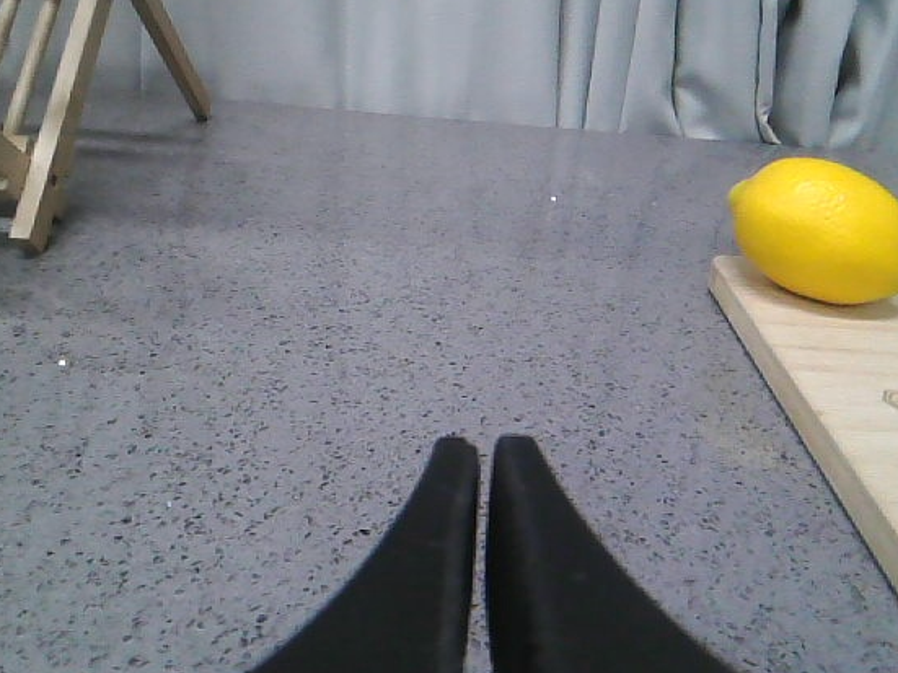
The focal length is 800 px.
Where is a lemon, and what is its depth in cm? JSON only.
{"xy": [825, 230], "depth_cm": 36.3}
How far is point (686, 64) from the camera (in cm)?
72.9
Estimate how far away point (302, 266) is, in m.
0.43
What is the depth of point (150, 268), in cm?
41.0
